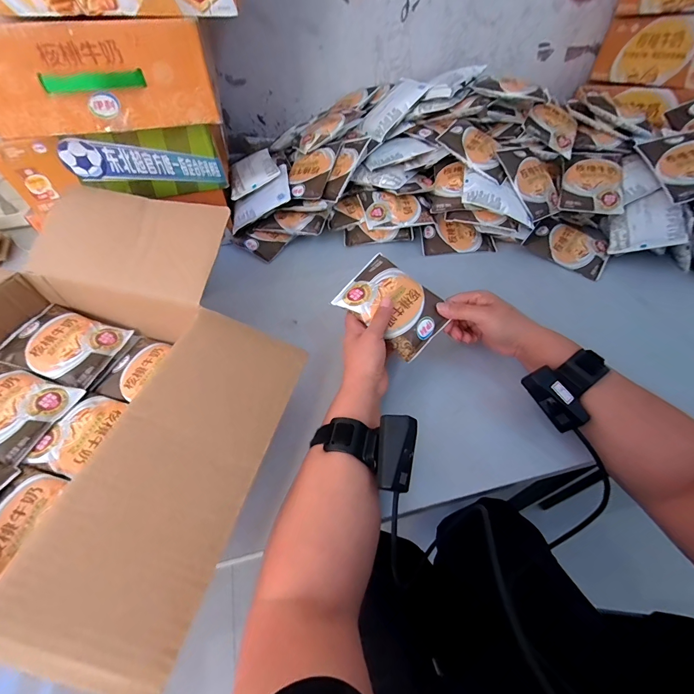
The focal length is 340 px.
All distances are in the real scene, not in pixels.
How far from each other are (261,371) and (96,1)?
446 millimetres

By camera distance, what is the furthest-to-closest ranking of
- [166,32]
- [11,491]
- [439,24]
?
[439,24]
[166,32]
[11,491]

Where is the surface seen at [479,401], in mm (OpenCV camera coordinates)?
(170, 70, 436)

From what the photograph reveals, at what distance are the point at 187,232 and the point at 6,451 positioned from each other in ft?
1.003

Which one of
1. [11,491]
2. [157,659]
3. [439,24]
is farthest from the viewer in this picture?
[439,24]

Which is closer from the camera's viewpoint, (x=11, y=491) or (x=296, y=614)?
(x=296, y=614)

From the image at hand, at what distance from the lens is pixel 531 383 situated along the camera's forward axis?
0.369m

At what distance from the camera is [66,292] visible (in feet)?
1.495

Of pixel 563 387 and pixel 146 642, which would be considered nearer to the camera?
pixel 146 642

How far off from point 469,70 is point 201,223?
55.6cm

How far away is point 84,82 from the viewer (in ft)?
1.321

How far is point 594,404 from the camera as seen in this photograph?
1.171 feet

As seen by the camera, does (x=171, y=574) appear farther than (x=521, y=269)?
No

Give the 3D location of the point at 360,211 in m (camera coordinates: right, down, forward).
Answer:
(0.024, -0.250, 0.625)

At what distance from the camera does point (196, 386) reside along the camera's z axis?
1.105 ft

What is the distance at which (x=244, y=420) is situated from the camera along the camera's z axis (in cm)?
33.0

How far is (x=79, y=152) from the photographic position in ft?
1.607

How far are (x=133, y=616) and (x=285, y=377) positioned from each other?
219 mm

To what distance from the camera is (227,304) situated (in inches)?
21.26

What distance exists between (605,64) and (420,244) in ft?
2.173

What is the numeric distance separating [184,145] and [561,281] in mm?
647

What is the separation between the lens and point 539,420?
0.412 meters

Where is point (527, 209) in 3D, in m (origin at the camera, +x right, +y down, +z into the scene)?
(0.294, -0.223, 0.548)
